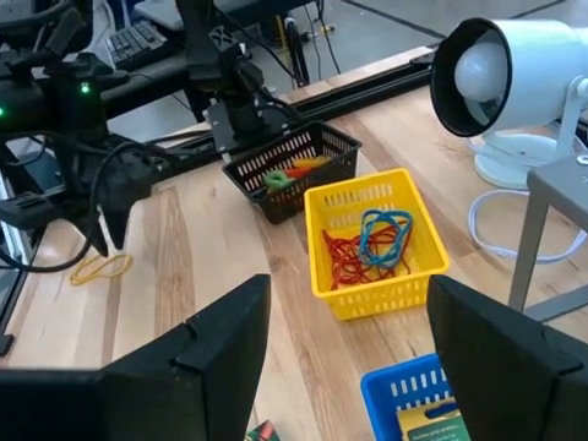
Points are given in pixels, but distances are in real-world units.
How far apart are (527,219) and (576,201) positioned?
47 mm

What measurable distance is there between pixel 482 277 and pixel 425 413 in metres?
0.151

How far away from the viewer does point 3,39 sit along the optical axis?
0.368 meters

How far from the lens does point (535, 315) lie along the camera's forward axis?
1.053 ft

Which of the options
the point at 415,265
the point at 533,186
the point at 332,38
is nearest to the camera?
the point at 533,186

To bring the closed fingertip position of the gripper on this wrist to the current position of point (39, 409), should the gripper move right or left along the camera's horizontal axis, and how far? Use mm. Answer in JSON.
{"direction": "left", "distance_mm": 38}

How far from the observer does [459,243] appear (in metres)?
0.403

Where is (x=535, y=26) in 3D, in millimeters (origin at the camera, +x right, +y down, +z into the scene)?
(221, -177, 351)

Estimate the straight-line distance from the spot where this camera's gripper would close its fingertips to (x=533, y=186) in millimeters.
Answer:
179

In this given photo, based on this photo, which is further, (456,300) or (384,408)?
(384,408)

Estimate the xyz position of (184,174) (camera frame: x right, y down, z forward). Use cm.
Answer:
(-18.2, -7.7, 67.3)

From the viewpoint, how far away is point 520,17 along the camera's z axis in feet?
10.028

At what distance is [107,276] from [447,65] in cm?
47.6

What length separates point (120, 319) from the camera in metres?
0.449

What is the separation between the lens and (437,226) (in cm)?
43.0

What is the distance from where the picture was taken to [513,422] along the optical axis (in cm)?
6.6

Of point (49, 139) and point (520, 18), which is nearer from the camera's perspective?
point (49, 139)

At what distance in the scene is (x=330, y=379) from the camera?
330 millimetres

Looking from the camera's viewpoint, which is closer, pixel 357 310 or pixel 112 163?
pixel 357 310

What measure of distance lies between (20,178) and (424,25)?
370.7 centimetres

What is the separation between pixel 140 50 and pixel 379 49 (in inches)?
103.92

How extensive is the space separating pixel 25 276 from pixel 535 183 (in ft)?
2.035

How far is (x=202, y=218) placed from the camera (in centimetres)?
55.8

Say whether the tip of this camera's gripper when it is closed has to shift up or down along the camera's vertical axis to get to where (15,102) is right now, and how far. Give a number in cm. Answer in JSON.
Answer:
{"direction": "up", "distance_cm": 12.0}

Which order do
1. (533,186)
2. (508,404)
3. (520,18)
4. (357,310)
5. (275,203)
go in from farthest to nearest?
(520,18), (275,203), (357,310), (533,186), (508,404)

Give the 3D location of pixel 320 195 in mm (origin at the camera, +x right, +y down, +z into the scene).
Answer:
(29, -27, 436)

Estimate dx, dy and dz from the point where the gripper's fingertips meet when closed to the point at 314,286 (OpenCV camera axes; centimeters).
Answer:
(0.2, 3.6, 22.5)
